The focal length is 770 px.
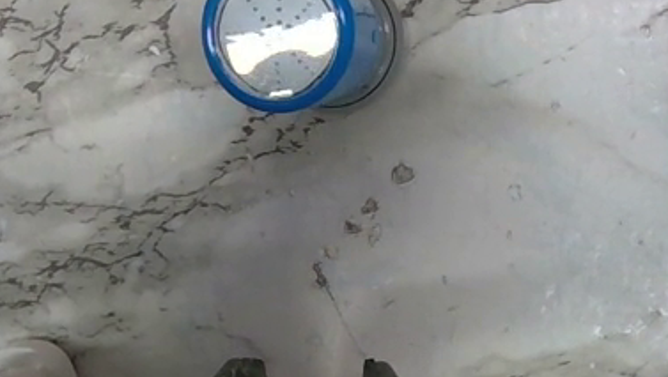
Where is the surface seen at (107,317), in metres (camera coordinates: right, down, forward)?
(-0.066, 0.038, 0.220)

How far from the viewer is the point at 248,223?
0.208 metres

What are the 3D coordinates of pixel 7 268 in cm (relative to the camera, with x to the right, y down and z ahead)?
(-9.5, 2.4, 22.4)

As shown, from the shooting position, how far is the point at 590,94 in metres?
0.187

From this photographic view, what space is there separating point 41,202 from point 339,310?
0.090 meters

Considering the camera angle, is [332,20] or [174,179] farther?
[174,179]

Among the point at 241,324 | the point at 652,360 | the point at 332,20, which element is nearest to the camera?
the point at 332,20

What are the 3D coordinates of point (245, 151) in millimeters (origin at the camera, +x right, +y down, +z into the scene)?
(-23, -9, 206)

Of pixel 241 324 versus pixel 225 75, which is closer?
pixel 225 75

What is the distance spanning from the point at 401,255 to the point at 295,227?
2.9 centimetres

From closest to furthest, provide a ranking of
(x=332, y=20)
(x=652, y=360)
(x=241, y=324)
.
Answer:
(x=332, y=20) → (x=652, y=360) → (x=241, y=324)

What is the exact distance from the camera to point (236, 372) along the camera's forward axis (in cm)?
13.1

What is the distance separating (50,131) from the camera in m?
0.215

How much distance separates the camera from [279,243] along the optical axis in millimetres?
207

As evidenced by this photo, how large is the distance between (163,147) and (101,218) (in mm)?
28

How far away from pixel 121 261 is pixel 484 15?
0.386ft

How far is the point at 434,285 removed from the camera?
0.201 meters

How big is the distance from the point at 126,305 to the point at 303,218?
0.193 ft

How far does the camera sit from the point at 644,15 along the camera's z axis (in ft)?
0.600

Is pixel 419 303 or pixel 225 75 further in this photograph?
pixel 419 303

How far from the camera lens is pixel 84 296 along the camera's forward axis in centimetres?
22.1

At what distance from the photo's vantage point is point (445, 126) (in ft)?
0.639

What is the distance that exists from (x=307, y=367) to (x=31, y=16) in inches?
4.74
